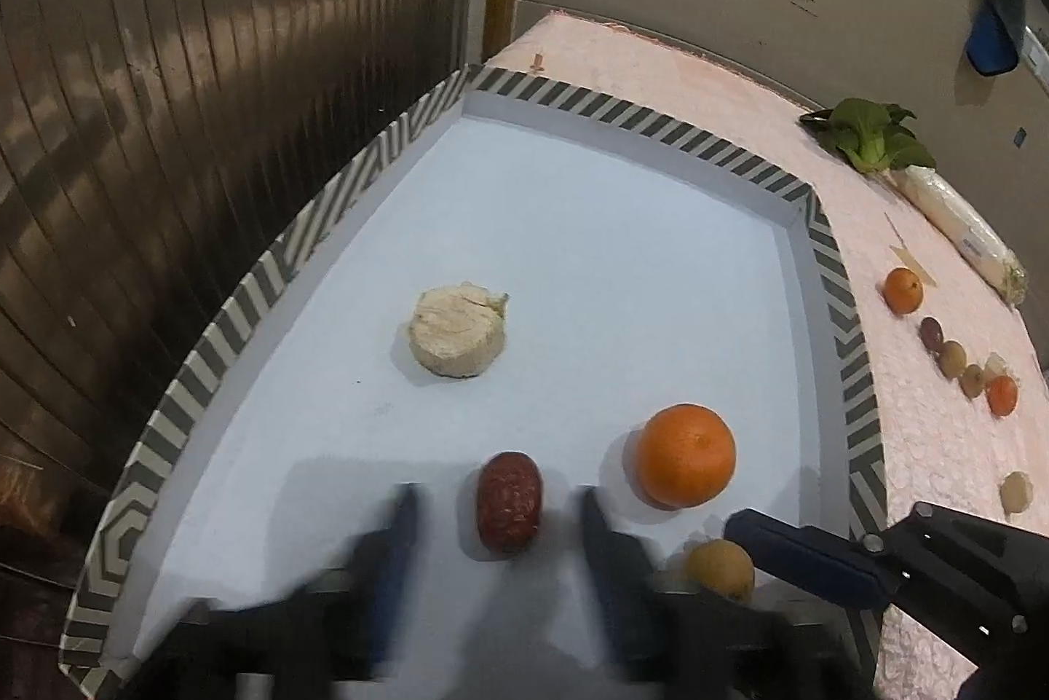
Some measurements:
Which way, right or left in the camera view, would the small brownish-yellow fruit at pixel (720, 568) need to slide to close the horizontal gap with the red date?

Left.

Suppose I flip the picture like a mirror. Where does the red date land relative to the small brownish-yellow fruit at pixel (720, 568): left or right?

Right.

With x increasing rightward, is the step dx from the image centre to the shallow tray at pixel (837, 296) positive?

Yes.

